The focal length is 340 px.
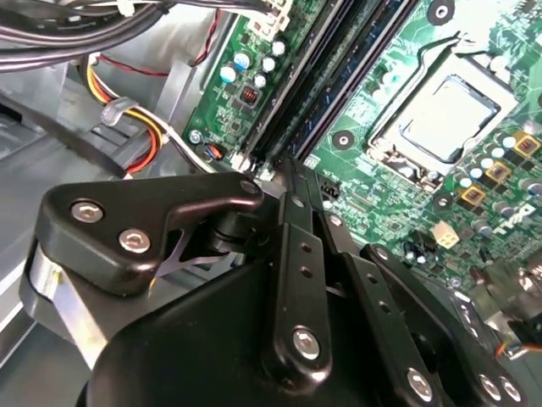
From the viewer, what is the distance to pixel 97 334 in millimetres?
64

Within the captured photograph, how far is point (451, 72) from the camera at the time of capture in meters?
0.16

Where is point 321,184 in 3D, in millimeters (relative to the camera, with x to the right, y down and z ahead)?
(31, -10, 203)

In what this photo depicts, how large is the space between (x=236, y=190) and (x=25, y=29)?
84mm

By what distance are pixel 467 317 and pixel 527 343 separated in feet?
0.13

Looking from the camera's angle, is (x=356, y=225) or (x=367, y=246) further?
(x=356, y=225)

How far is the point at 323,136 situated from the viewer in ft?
0.62

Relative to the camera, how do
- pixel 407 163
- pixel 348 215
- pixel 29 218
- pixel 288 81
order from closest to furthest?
pixel 29 218
pixel 288 81
pixel 407 163
pixel 348 215

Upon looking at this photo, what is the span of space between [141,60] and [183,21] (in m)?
0.03

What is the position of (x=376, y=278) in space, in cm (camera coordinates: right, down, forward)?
(3.1, 2.3, 9.7)

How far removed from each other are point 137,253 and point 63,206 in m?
0.02

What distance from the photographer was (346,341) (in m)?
0.08

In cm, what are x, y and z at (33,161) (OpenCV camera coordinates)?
(-9.1, -1.5, 12.8)

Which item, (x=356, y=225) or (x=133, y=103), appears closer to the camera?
(x=133, y=103)

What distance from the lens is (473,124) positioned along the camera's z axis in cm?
17.4

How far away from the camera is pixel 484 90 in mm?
165

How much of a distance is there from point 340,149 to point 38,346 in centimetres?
19.1

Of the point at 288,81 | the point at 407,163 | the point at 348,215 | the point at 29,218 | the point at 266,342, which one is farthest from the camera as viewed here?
the point at 348,215

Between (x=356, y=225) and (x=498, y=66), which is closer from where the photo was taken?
(x=498, y=66)

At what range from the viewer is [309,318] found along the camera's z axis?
7.1 centimetres

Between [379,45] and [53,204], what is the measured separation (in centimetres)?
15.2

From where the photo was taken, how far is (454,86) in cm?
16.6

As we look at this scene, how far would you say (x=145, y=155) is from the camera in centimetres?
17.5
